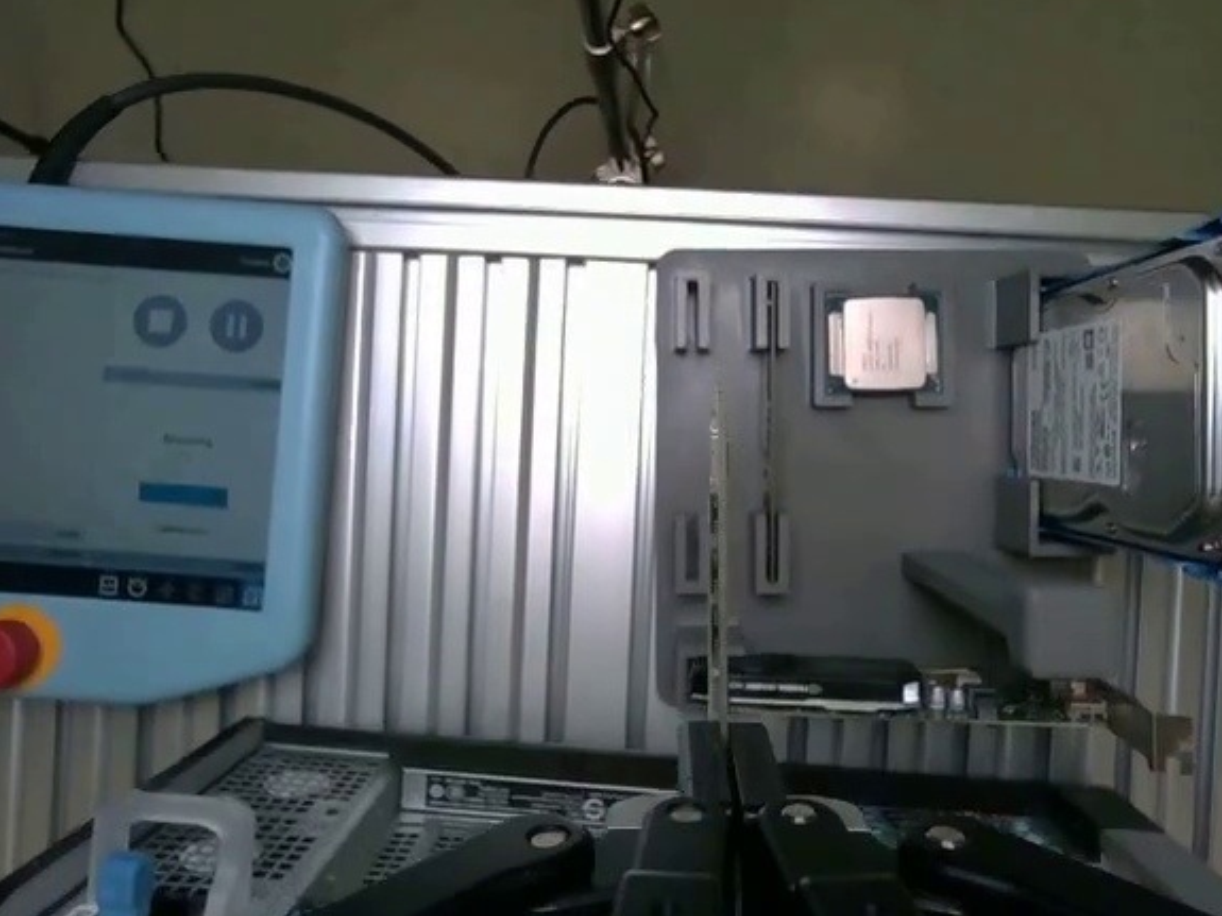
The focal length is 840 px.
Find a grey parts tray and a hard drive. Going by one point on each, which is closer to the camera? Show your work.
Grey parts tray: pixel (859, 479), depth ≈ 39.8 cm
Hard drive: pixel (1157, 377), depth ≈ 28.2 cm
Compare the depths: 28.2 < 39.8
Answer: hard drive
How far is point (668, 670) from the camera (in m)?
0.40
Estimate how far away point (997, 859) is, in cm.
9.0
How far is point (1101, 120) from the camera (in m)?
1.27
